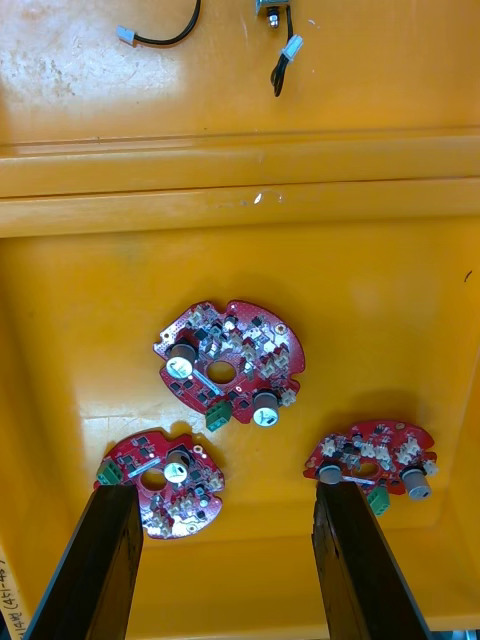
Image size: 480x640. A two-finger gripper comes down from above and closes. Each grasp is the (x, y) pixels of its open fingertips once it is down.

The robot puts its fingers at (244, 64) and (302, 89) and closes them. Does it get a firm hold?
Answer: Yes

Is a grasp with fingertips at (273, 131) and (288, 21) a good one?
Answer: Yes

